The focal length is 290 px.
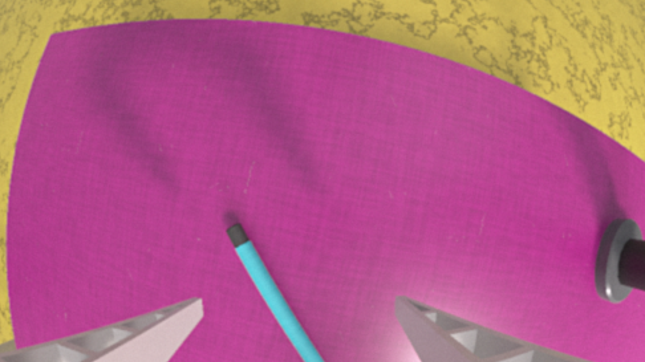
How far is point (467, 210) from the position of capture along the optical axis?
0.644ft

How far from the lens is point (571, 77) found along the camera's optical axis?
948 millimetres

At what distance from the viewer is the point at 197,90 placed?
7.94 inches

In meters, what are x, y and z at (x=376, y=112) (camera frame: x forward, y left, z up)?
(0.201, -0.039, 0.049)

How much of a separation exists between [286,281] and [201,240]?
0.225 feet

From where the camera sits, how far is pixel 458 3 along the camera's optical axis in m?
0.962

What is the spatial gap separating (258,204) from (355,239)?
0.071 m

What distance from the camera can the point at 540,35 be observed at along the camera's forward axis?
96.0 cm

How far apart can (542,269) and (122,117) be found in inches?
15.12

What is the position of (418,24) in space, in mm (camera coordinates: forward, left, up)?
(951, -372, 595)

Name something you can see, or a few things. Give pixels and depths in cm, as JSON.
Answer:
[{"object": "marker", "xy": [276, 301], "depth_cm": 18.0}]

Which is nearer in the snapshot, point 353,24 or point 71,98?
point 71,98

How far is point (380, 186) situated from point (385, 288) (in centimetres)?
7.3

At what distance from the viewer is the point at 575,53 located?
958mm

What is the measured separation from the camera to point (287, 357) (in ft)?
0.617

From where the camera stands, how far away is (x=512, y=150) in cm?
20.0

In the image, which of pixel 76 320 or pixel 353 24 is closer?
pixel 76 320
